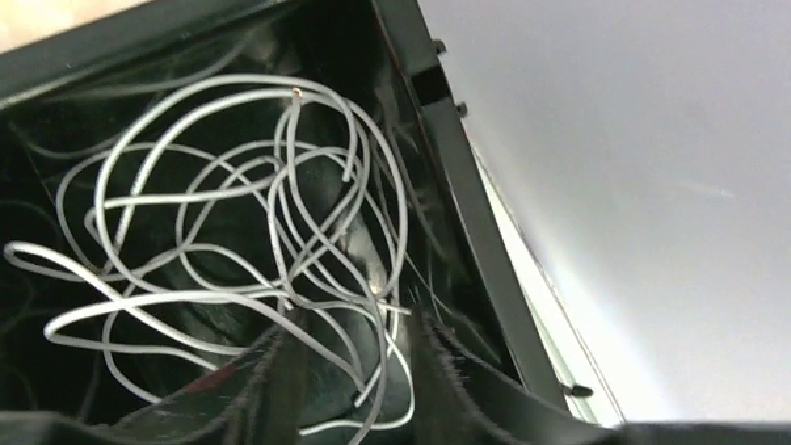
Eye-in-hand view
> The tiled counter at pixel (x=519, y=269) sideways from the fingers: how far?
I don't see any tiled counter in this image.
> How far does the hand need to go straight ahead to be even with the black tray at pixel (x=383, y=34)?
About 2.1 cm, forward only.
